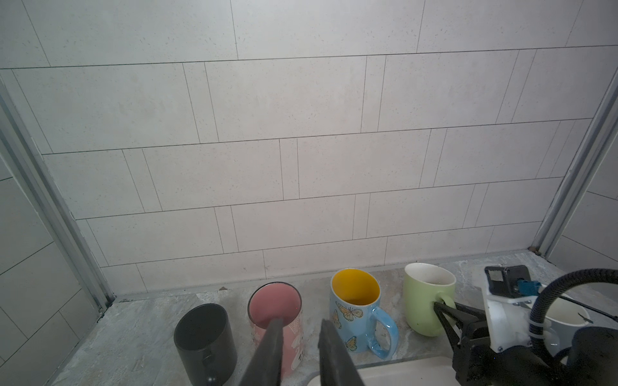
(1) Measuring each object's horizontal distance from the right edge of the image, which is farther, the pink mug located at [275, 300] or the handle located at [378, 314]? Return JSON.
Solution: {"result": "the pink mug"}
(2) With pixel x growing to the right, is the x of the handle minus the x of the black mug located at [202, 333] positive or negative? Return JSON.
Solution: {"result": "positive"}
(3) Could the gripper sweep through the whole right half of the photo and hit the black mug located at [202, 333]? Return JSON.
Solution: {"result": "no"}
